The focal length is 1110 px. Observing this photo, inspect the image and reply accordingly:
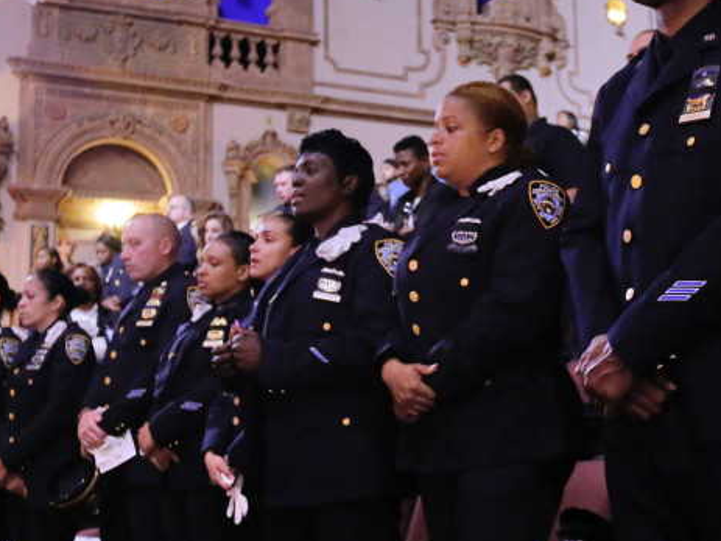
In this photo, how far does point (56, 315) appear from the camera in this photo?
454 cm

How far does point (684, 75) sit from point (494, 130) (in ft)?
2.46

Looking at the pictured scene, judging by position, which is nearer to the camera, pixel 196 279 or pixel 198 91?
pixel 196 279

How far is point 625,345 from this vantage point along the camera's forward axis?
1.67m

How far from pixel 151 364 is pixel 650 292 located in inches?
97.8

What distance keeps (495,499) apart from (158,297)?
6.77 ft

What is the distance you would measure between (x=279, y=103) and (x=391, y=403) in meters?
9.46

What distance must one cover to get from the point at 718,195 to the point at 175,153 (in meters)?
10.00

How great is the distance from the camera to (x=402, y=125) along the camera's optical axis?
12.3 meters

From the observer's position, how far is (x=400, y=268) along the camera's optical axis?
2516 millimetres

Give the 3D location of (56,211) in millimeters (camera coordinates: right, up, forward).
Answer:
(-2913, 570, 10790)

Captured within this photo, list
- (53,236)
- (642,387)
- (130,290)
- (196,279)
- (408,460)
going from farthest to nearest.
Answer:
(53,236) > (130,290) > (196,279) > (408,460) > (642,387)

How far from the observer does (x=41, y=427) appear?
4.14 m

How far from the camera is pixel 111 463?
12.1ft

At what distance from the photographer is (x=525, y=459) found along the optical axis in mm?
2189

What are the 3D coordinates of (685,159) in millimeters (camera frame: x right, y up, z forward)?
(522, 177, 1759)

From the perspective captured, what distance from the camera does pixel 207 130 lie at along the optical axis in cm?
1154

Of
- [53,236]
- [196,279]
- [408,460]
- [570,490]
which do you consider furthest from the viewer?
[53,236]

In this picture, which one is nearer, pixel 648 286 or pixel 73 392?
pixel 648 286

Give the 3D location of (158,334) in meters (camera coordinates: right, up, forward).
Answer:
(-0.70, -0.22, 3.89)

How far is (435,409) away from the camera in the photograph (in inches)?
91.3

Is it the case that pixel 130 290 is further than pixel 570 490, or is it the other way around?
pixel 130 290

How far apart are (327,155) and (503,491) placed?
1.14 m
